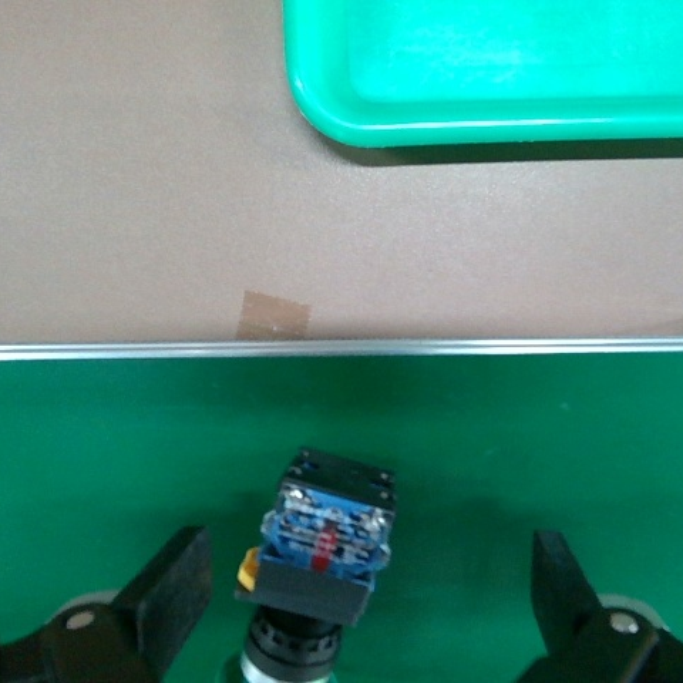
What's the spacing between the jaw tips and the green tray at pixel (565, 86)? 19.2 centimeters.
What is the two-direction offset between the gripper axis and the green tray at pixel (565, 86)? Right: 7.5 centimeters and up: 15.8 centimeters.
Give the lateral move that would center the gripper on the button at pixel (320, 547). Left: 1.3 centimeters.
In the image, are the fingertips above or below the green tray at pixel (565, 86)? Below.
